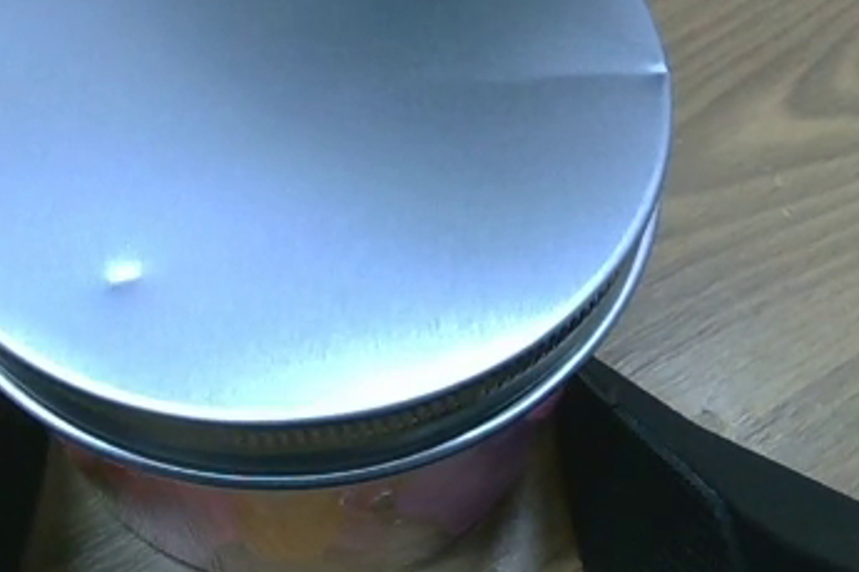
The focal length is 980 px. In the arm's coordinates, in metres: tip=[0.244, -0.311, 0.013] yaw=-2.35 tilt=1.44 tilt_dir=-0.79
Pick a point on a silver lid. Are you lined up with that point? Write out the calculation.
Silver lid: at (275, 152)
Spot straight below the gripper: (298, 375)
Offset right in the picture ~ -0.001 m
Offset up in the picture ~ -0.006 m (measured parallel to the ground, though from here the point appears above the landing spot)
Picture right, in the arm's axes = (cos(yaw), sin(yaw)) = (cos(-2.35), sin(-2.35)) = (-0.703, -0.711)
Picture up, in the arm's axes = (-sin(yaw), cos(yaw)) = (0.711, -0.703)
Move = offset right * picture right + offset up * picture up = -0.001 * (-0.703, -0.711) + (-0.006) * (0.711, -0.703) = (-0.004, 0.005) m
Goal = tip + move = (0.244, -0.311) + (-0.004, 0.005) = (0.240, -0.306) m
Length of the move = sqrt((-0.004)**2 + 0.005**2) = 0.006 m
Lined up (within 0.02 m)? 0.006 < 0.02, so yes
